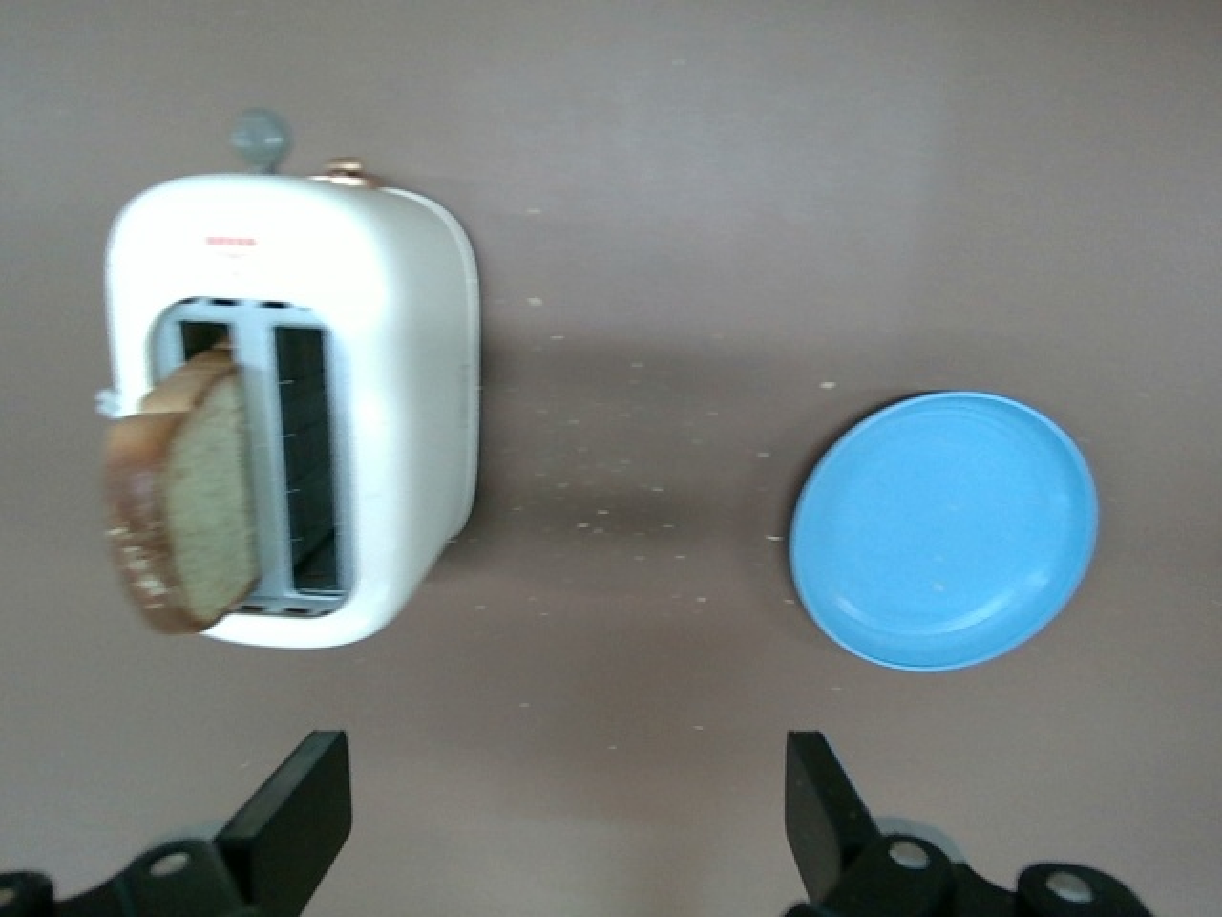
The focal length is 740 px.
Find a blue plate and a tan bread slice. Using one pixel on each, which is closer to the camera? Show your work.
Blue plate: pixel (948, 516), depth ~ 50.3 cm
Tan bread slice: pixel (180, 505), depth ~ 28.1 cm
Comparison: 28.1 < 50.3
Closer: tan bread slice
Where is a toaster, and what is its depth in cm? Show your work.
Pixel: (337, 281)
Edges: (289, 176), (289, 646)
Size in pixels = 646 - 176 = 470 px
Actual size ~ 21.6 cm
Depth = focal length * actual size / size in pixels = 740 * 21.6 / 470 = 34.0 cm
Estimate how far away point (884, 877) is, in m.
0.10
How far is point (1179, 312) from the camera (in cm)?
46.6
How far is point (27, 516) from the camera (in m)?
0.52
